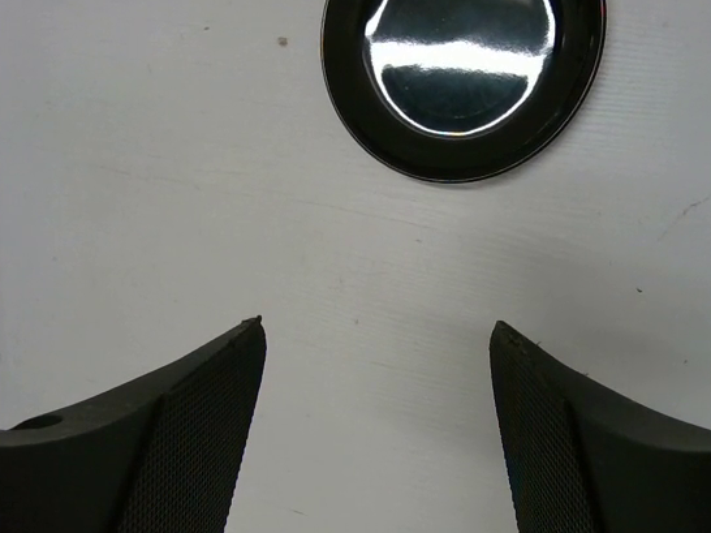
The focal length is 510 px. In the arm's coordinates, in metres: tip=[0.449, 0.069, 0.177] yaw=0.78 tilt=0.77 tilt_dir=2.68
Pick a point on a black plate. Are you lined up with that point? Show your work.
Black plate: pixel (462, 57)
Going straight down, the gripper lands at: (469, 259)
Gap right in the picture ~ -0.006 m
Gap up in the picture ~ 0.113 m
Picture right, in the arm's axes = (cos(yaw), sin(yaw)) = (cos(0.78), sin(0.78)) = (0.711, 0.703)
Picture up, in the arm's axes = (-sin(yaw), cos(yaw)) = (-0.703, 0.711)
Move = gap right * picture right + gap up * picture up = -0.006 * (0.711, 0.703) + 0.113 * (-0.703, 0.711) = (-0.084, 0.076) m
New position = tip + move = (0.449, 0.069) + (-0.084, 0.076) = (0.365, 0.145) m
Length of the move = sqrt((-0.084)**2 + 0.076**2) = 0.113 m
Lined up (within 0.02 m)? 0.113 >= 0.02, so no
